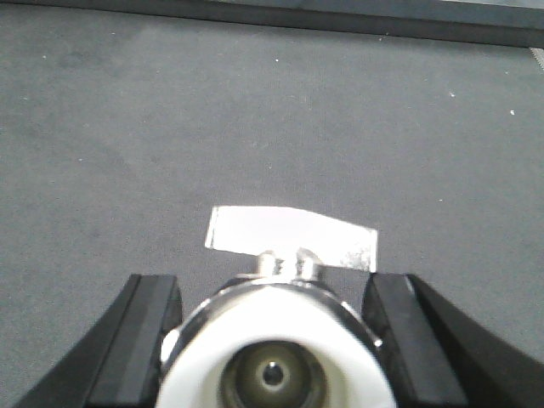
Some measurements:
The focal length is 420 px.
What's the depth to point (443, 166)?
Looks like 23.5 in.

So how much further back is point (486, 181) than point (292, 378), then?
My estimate is 18.7 in.

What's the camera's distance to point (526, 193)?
The camera is 22.4 in from point (526, 193).

